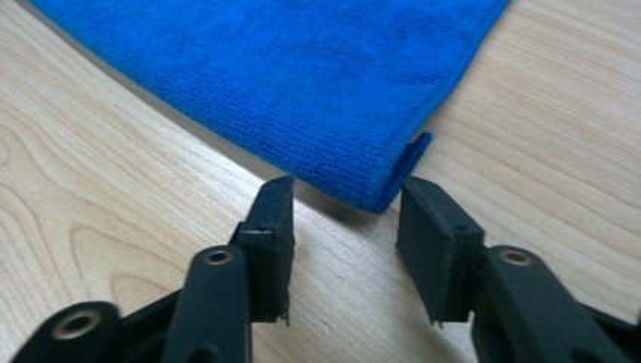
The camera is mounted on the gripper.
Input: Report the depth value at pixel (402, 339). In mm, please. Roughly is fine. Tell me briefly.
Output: About 100 millimeters from the camera.
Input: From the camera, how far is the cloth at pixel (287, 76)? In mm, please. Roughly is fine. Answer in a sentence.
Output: It's roughly 140 millimeters from the lens.
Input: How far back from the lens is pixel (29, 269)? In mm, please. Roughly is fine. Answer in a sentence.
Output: Its depth is about 119 millimeters.
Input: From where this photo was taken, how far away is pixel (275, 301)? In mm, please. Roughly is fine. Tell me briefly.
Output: About 73 millimeters.
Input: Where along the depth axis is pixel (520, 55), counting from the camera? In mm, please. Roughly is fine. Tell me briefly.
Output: Looks like 148 millimeters.
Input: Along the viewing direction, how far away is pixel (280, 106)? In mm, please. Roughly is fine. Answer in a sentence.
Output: Pixel (280, 106) sits about 121 millimeters away.
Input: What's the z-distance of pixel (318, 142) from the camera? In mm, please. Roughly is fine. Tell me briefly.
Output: About 104 millimeters from the camera.
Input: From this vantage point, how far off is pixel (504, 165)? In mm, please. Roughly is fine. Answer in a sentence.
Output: The camera is 123 millimeters from pixel (504, 165).
